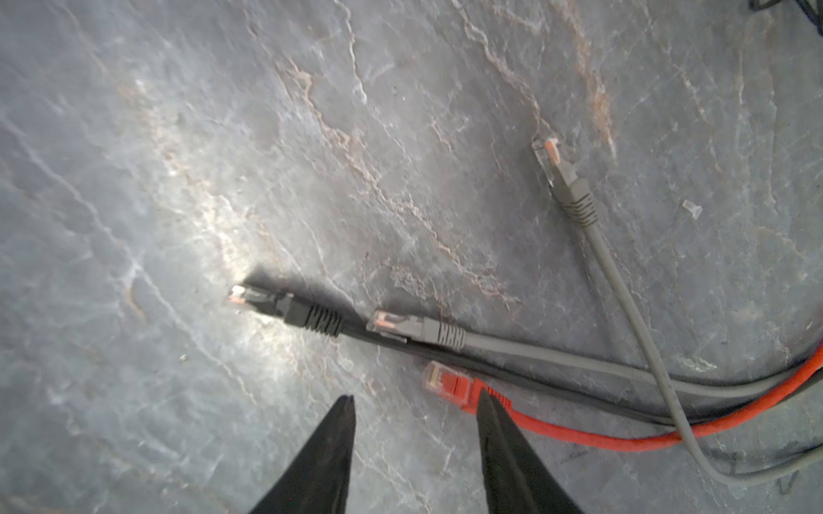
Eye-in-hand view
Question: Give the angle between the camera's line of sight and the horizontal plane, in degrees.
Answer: 73°

